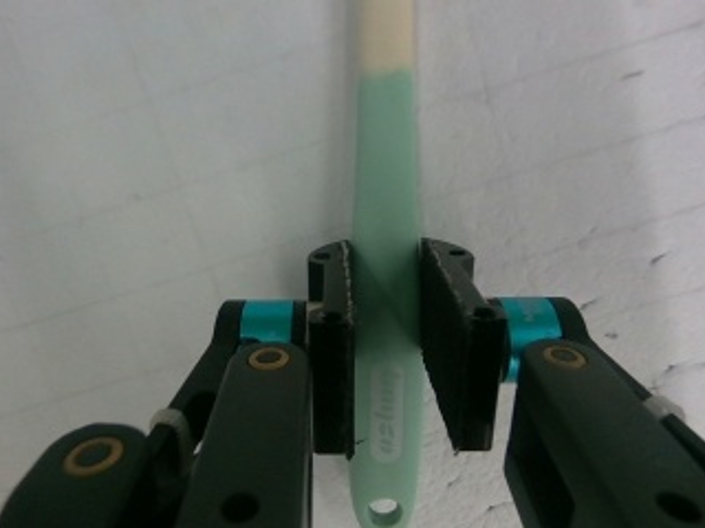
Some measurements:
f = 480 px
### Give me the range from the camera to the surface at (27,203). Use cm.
10.5 cm

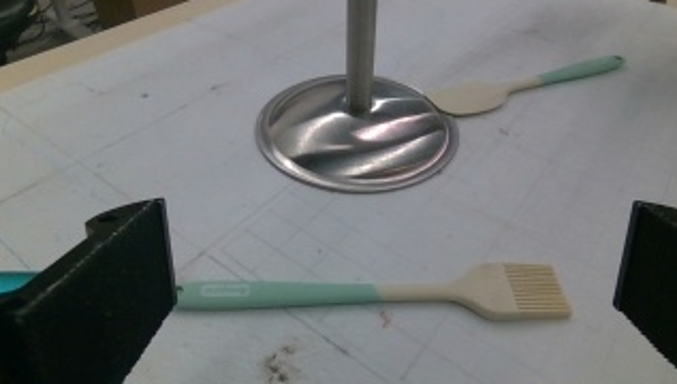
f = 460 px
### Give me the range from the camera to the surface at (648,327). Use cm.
8.6 cm

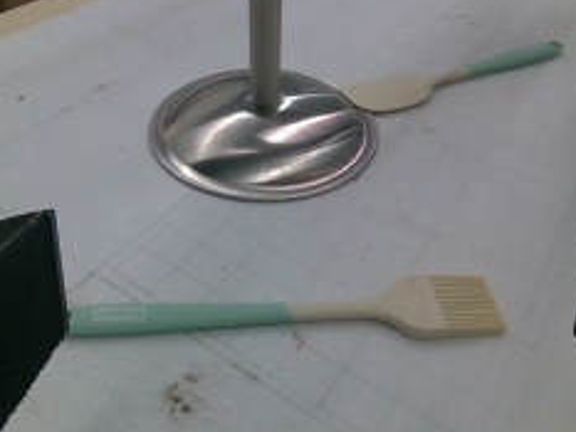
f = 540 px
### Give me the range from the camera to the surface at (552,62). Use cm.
43.8 cm

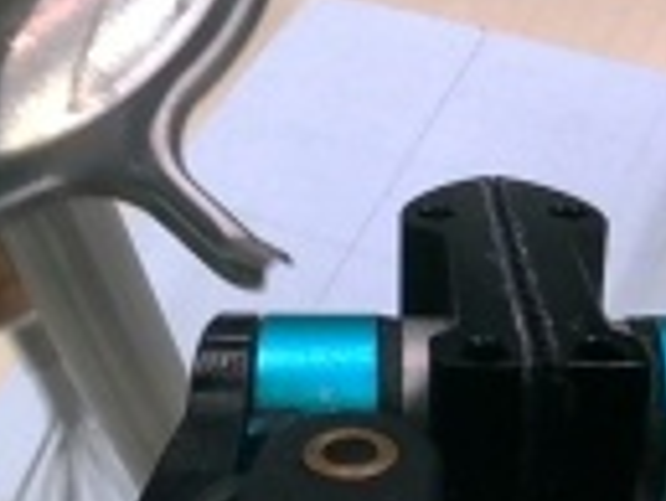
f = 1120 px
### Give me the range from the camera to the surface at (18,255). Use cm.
17.6 cm

